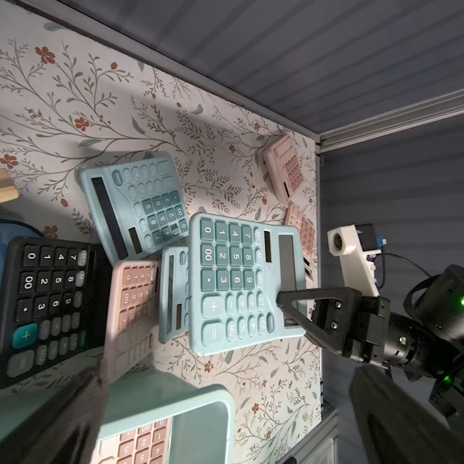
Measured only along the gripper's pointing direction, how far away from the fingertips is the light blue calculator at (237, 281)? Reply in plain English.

Depth-wise, along the approach, the light blue calculator at (237, 281) lies in front of the fingers by 13.2 cm.

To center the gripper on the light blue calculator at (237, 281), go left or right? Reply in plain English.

The light blue calculator at (237, 281) is positioned to the gripper's right.

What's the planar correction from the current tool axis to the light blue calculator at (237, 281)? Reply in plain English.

The in-plane displacement from the gripper axis to the light blue calculator at (237, 281) amounts to 1.1 cm to the right and 5.9 cm down.

